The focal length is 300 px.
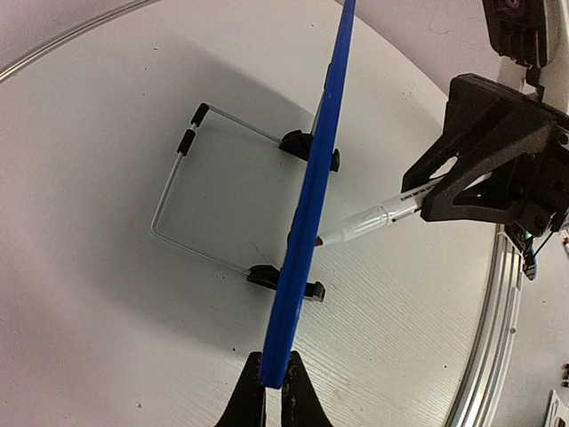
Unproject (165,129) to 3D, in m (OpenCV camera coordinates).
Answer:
(-0.118, -0.084, 0.301)

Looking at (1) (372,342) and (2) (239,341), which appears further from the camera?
(1) (372,342)

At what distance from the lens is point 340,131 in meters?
0.39

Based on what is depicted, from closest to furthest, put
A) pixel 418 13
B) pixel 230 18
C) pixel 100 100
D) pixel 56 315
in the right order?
1. pixel 56 315
2. pixel 100 100
3. pixel 230 18
4. pixel 418 13

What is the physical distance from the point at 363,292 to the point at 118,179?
0.28m

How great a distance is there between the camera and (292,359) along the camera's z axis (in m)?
0.08

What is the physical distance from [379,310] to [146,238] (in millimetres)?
253

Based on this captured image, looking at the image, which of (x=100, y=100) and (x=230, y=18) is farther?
(x=230, y=18)

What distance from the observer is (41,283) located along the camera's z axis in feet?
0.66

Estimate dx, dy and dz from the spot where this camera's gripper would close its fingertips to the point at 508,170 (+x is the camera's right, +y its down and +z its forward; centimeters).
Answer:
(12.7, -7.2, 3.8)

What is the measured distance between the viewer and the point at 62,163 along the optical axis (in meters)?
0.25

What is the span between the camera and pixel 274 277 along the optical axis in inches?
10.52

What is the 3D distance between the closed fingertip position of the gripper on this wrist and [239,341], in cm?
17.1

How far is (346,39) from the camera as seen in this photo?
10.9 centimetres

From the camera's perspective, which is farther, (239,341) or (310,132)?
(310,132)

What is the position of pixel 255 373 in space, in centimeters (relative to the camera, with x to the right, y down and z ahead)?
(-0.6, 4.6, 7.6)

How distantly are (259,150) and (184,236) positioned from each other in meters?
0.13

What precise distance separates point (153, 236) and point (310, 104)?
0.874 ft

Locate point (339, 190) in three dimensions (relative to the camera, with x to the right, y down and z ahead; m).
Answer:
(0.074, -0.020, 0.354)

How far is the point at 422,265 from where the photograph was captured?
36.0 centimetres

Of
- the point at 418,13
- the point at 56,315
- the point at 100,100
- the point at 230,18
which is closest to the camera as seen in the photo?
the point at 56,315

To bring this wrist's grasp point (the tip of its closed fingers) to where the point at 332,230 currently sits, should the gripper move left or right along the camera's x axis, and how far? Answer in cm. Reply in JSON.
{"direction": "right", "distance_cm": 2.2}

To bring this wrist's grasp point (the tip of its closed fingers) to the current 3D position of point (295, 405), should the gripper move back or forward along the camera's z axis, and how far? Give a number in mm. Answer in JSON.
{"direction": "back", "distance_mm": 31}

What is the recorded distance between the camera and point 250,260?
0.925ft

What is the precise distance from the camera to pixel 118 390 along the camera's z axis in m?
0.19

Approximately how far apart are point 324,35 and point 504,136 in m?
0.47

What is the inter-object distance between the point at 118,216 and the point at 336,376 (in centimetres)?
25.9
